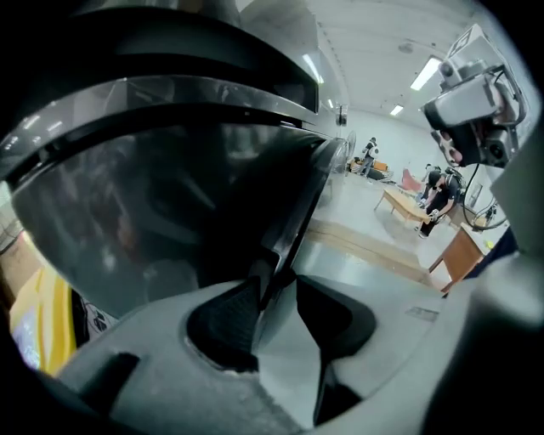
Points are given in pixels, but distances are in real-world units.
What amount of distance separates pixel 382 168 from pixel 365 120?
76.81 inches

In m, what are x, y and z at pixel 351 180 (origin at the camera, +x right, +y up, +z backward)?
(2.347, 1.097, -3.547)

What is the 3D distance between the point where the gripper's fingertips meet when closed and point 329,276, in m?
0.843

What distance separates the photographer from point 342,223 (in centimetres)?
167.7

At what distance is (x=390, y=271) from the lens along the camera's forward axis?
0.834 metres

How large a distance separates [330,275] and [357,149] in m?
5.306

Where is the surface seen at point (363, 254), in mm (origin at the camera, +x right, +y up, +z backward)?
(797, -348, -1005)

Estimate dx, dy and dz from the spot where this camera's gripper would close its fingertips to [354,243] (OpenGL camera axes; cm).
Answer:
(79.2, -22.2, -104.8)

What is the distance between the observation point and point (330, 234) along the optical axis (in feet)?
4.001

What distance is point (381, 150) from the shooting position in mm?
3640

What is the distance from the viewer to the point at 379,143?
140.77 inches

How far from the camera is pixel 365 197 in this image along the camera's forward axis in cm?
253.1

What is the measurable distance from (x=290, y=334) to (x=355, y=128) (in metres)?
5.996

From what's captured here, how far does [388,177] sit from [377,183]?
698mm

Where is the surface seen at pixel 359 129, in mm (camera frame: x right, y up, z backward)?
(3186, 3296, -3819)

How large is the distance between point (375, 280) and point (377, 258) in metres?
0.290

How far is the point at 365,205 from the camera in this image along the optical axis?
2.219 meters

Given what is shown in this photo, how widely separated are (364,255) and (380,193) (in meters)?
2.956

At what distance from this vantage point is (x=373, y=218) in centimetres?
183.7

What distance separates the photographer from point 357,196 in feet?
8.294

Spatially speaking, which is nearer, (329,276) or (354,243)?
(329,276)
